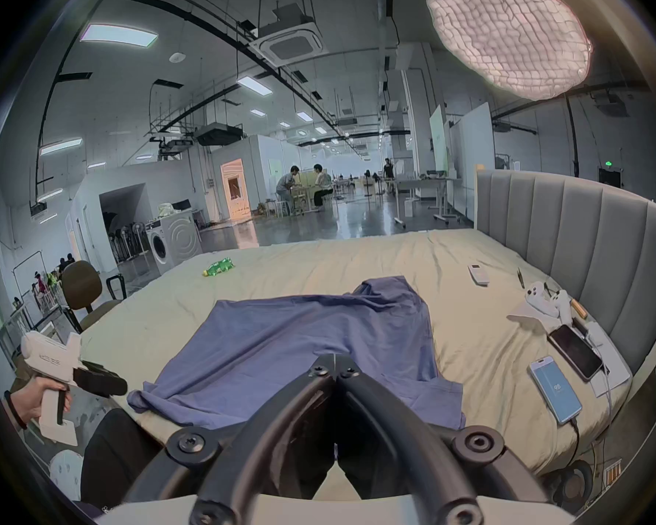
Input: Is it pixel (209, 156) or pixel (459, 133) that's closer to the camera?
Output: pixel (459, 133)
Input: Is it pixel (380, 114) or pixel (347, 310) that's closer to the camera?
Output: pixel (347, 310)
Input: Is it pixel (195, 252) or pixel (388, 108) that's closer to the camera?
Output: pixel (195, 252)
Input: Please estimate how far pixel (380, 114) lies from pixel (459, 133). Give it in metres. Number only.
Output: 4.8
Input: Compute the norm of the vector from pixel (228, 144) to pixel (388, 108). Give it in metres. Number only.
Output: 6.0
